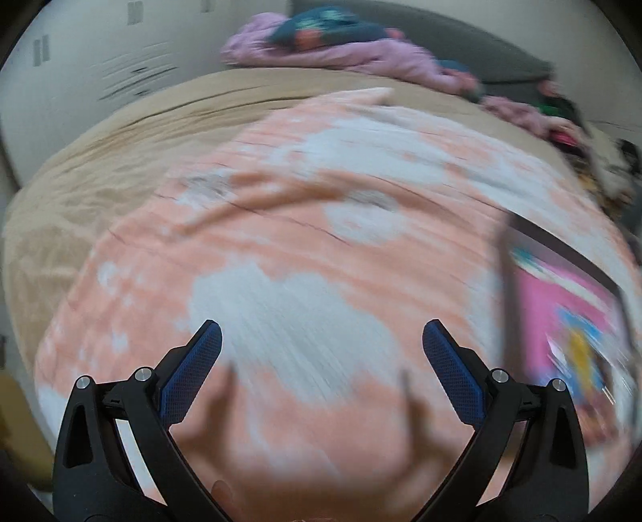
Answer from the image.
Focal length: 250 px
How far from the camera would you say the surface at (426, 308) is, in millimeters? Approximately 171 millimeters.
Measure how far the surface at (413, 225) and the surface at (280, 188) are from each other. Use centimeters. approx 13.0 centimeters
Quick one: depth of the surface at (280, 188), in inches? It's roughly 8.8 inches from the lens.
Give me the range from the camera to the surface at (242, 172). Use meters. About 0.233 meters from the camera.
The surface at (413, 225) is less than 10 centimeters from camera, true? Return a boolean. False
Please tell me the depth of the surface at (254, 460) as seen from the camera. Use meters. I'd estimate 0.099 meters.
